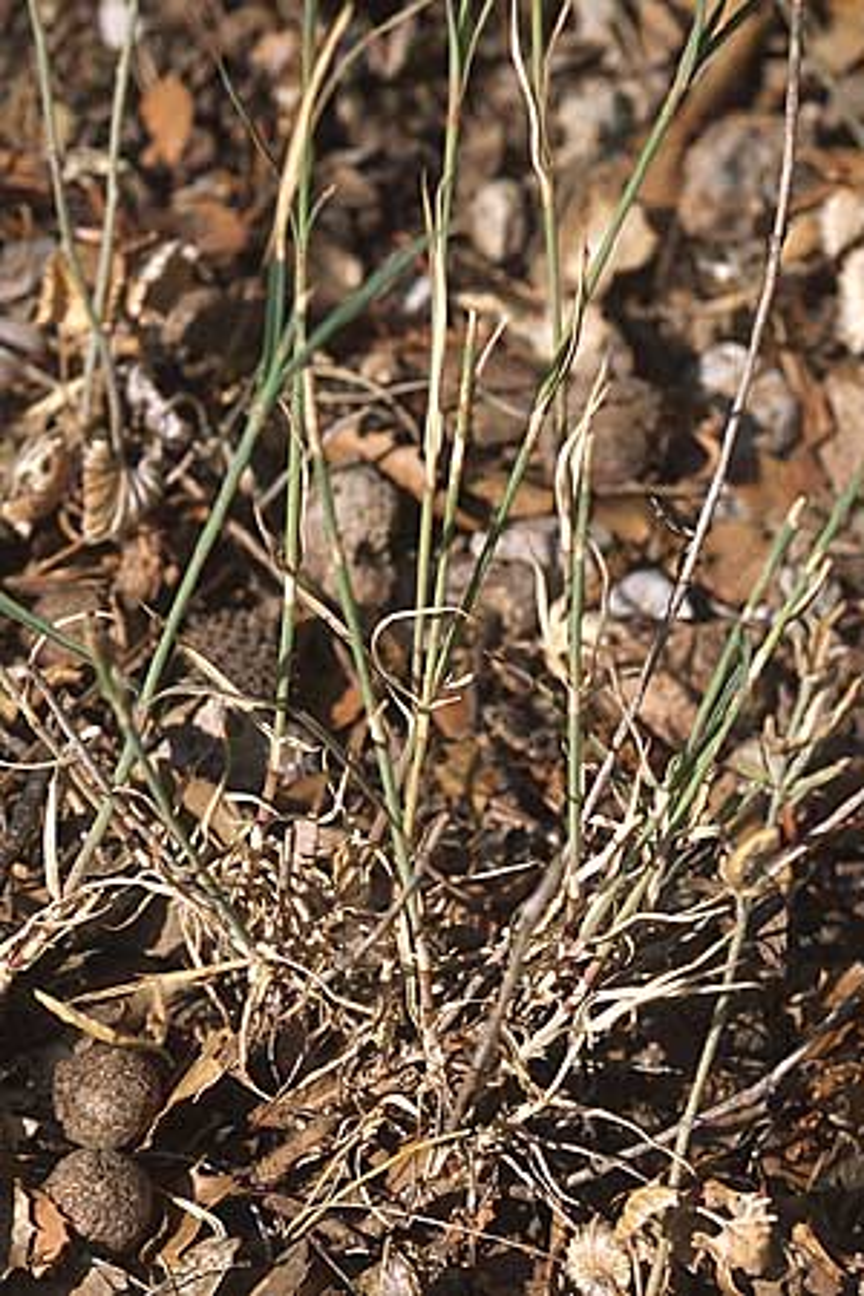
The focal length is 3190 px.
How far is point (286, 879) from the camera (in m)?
0.282
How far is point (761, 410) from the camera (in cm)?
38.5
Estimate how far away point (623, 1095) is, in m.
0.304
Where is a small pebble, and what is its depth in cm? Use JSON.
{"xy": [646, 597], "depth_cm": 35.8}
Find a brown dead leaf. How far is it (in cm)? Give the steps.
Position in the image: (168, 119)
Edges: (165, 165), (168, 73)
Size in pixels = √((168 - 165)² + (165 - 73)²) = 92 px
Actual size ≈ 1.2 cm
Distance = focal length · actual size / size in pixels = 3190 · 1.2 / 92 = 41.6 cm
